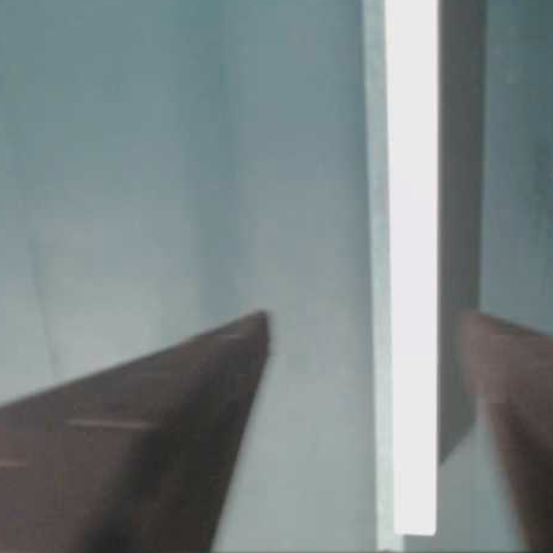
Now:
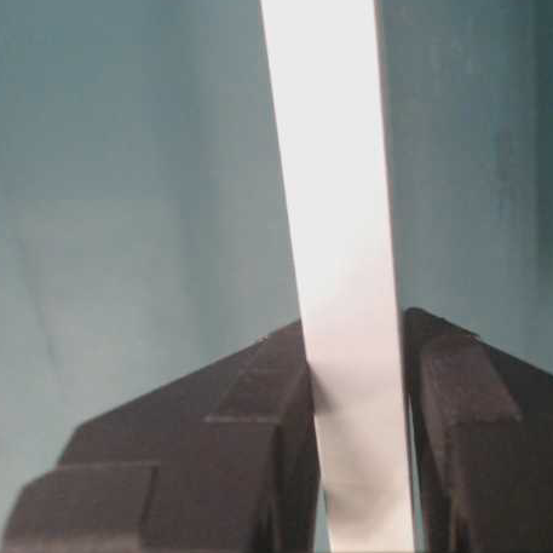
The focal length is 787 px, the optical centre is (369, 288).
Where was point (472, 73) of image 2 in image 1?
[509, 93]
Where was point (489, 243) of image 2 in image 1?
[518, 273]
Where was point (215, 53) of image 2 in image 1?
[244, 62]
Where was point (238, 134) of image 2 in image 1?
[262, 147]
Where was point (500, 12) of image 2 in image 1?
[541, 31]
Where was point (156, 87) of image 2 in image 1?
[180, 94]
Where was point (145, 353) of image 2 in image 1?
hidden
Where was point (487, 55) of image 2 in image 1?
[525, 75]
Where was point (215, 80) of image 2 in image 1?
[242, 89]
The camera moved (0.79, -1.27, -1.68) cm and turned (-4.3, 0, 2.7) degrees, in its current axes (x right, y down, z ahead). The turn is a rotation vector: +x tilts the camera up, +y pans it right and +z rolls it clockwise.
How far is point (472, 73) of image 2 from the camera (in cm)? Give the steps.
In image 1: (509, 93)
Lens distortion: small
Without the rotation = (509, 93) rotated by (4.3, 0, -2.7) degrees = (501, 22)
Disparity in y = 22 − 73 = -51 px
Pixels from centre = 22 − 288 = -266 px
Depth = (focal length × move down − pixels from centre × move ahead) ÷ disparity = (787 × (-1.27) − (-266) × (-1.68)) ÷ (-51) = (-999.49 − 446.88) ÷ (-51) = -1446.37 ÷ (-51) = 28.4 cm
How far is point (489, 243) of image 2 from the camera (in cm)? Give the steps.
In image 1: (518, 273)
Lens distortion: small
Without the rotation = (518, 273) rotated by (4.3, 0, -2.7) degrees = (516, 207)
Disparity in y = 207 − 243 = -36 px
Pixels from centre = 207 − 288 = -81 px
Depth = (focal length × move down − pixels from centre × move ahead) ÷ disparity = (787 × (-1.27) − (-81) × (-1.68)) ÷ (-36) = (-999.49 − 136.08) ÷ (-36) = -1135.57 ÷ (-36) = 31.5 cm
